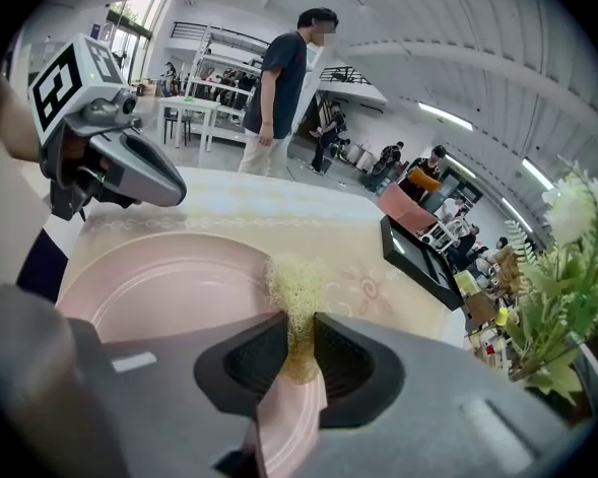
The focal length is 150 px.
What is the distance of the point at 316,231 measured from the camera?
288 millimetres

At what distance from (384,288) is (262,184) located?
33.3cm

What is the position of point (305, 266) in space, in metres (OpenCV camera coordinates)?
(0.005, 0.022, 0.119)

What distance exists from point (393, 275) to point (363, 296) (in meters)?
0.128

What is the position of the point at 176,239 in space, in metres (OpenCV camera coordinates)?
(-0.120, 0.001, 0.127)

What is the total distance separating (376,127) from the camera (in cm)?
398.5

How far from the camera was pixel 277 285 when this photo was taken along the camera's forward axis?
0.374 ft

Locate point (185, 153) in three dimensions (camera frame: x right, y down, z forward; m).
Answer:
(-1.678, -1.243, 1.770)

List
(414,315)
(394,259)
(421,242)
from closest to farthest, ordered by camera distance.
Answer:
(414,315) < (394,259) < (421,242)

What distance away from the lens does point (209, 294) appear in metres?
0.131

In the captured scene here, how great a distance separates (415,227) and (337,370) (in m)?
1.839

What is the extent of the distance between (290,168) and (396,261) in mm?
2940

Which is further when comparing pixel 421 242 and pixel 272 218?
pixel 421 242

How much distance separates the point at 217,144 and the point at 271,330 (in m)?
3.253

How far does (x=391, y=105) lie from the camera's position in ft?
10.836

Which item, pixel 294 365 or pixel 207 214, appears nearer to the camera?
pixel 294 365

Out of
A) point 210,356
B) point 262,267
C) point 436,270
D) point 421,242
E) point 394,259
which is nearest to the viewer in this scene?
point 210,356

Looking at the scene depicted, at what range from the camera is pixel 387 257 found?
322mm

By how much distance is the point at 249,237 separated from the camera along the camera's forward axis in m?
0.210

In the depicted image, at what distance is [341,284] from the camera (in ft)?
0.724

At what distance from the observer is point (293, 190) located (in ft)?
1.221

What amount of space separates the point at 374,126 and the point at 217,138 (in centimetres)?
466.8

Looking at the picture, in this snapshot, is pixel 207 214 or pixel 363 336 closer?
pixel 363 336
